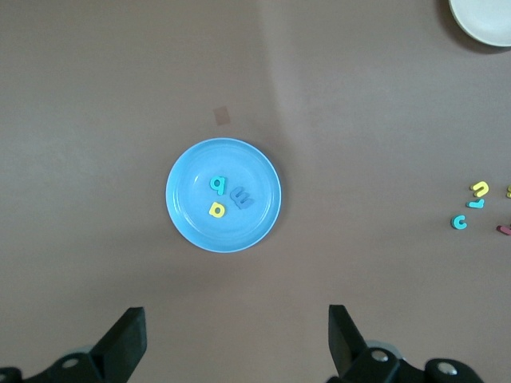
How far to go forward till I'm level with the blue plate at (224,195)? Use inches. ~15.3 inches
How far should the hand move laterally to line up with the blue plate? Use inches. left by 1.9 inches
Please report the up or down distance, in the wrist camera image, between the gripper's pointing line and the blue plate. Use inches. up by 1.1 inches
